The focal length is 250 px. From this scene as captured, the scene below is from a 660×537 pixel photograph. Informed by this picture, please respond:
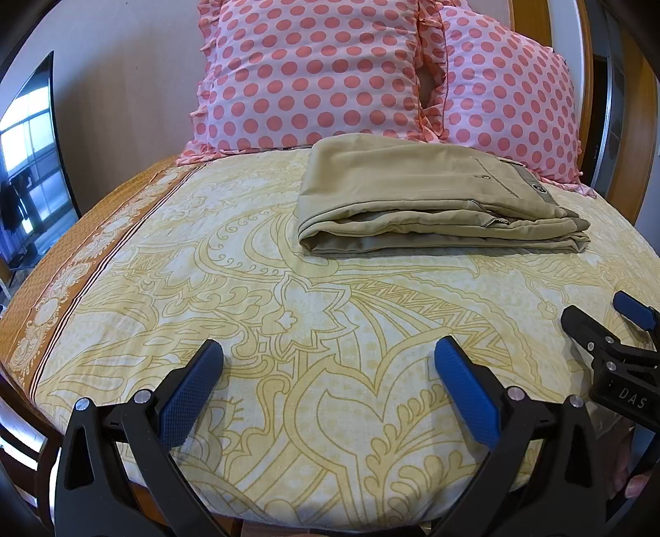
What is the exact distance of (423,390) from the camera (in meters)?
0.10

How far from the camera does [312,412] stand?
9.4 cm

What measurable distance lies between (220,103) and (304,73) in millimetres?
158

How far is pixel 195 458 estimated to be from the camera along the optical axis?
7.3 cm

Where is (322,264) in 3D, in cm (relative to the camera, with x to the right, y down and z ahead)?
(-0.4, -0.4, 16.4)

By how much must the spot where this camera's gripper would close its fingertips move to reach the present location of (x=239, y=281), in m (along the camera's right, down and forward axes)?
(-0.056, -0.028, 0.021)

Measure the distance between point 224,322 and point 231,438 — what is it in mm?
63

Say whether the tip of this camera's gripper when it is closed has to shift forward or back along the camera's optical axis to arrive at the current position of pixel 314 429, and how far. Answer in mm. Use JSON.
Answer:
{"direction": "back", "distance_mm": 42}

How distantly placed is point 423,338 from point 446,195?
11.1 centimetres

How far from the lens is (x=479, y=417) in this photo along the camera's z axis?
0.211 ft

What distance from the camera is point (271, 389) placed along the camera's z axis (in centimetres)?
10.2

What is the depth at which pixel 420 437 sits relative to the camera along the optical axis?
0.273 ft

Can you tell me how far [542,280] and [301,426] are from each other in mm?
197

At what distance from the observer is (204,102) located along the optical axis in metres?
0.40

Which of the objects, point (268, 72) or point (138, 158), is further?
point (138, 158)

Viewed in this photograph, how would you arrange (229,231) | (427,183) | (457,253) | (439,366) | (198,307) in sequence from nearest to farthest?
(439,366) → (198,307) → (457,253) → (229,231) → (427,183)

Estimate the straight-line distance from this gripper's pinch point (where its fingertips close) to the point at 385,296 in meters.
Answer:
0.04

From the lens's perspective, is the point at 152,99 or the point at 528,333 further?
the point at 152,99

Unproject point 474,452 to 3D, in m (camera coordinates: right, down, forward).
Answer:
(0.061, 0.077, 0.073)

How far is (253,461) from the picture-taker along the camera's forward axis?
0.08 m

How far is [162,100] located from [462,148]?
667 mm

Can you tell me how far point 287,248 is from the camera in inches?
7.00

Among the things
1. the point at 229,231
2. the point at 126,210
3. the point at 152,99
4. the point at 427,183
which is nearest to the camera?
the point at 229,231

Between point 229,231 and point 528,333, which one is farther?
point 229,231

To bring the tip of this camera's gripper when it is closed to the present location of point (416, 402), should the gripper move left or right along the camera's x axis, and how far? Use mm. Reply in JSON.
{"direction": "right", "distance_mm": 38}

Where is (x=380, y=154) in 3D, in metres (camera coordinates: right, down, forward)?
(0.057, -0.130, 0.259)

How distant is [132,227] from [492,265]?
1.152ft
